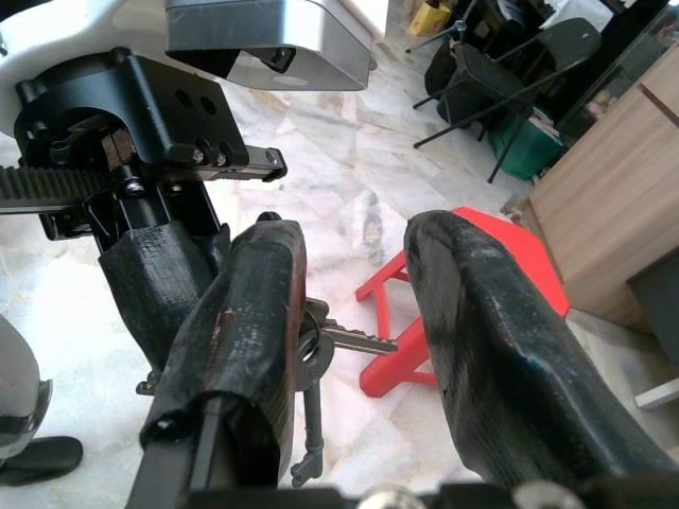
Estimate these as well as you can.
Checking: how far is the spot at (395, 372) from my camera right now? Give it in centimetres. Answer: The spot at (395, 372) lies at roughly 94 cm from the camera.
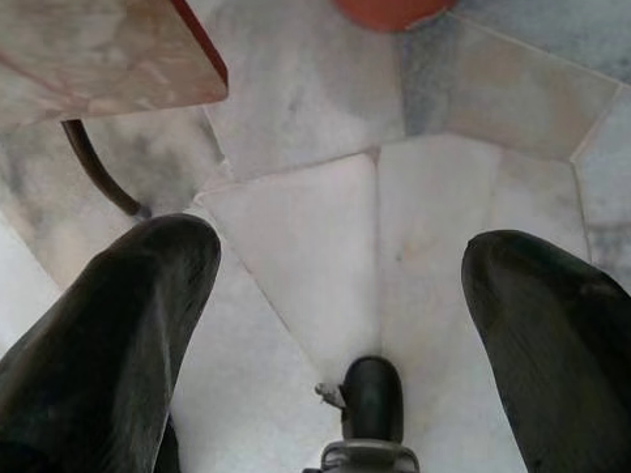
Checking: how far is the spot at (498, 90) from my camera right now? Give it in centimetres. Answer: The spot at (498, 90) lies at roughly 66 cm from the camera.
